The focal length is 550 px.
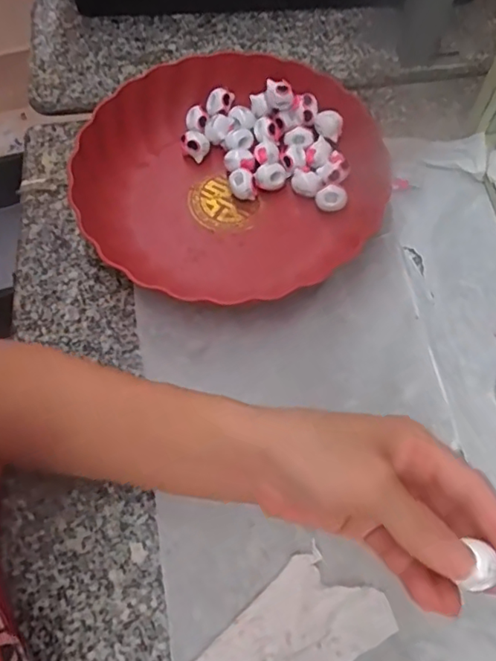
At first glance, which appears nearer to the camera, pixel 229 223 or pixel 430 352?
pixel 430 352

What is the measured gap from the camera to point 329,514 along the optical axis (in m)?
0.27

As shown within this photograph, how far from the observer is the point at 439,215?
1.510 feet

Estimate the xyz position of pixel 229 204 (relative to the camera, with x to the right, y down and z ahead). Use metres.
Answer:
(-0.016, -0.109, 0.473)

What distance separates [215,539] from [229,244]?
22.6cm

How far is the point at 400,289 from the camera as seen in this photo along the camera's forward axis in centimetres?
43.1

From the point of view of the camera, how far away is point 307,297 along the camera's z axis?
0.43 m

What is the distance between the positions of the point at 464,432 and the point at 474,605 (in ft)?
0.35

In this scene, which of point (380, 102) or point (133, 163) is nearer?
point (133, 163)

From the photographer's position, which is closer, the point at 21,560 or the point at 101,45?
the point at 21,560

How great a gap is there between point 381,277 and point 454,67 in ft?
0.86

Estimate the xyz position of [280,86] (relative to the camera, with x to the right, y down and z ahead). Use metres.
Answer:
(0.028, -0.206, 0.462)

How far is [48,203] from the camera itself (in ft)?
1.57

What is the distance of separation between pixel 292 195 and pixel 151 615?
332 millimetres

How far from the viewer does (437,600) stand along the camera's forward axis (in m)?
0.26

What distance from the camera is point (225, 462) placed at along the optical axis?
274mm

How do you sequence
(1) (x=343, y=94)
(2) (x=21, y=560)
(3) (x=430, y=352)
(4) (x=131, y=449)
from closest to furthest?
(4) (x=131, y=449), (2) (x=21, y=560), (3) (x=430, y=352), (1) (x=343, y=94)

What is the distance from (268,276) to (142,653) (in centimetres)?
26.4

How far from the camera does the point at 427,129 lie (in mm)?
521

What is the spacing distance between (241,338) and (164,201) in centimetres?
14.6

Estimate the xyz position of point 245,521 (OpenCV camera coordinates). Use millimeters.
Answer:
(-2, 123, 361)

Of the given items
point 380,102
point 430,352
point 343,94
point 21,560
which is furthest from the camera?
point 380,102

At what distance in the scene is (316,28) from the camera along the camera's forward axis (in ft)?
1.84
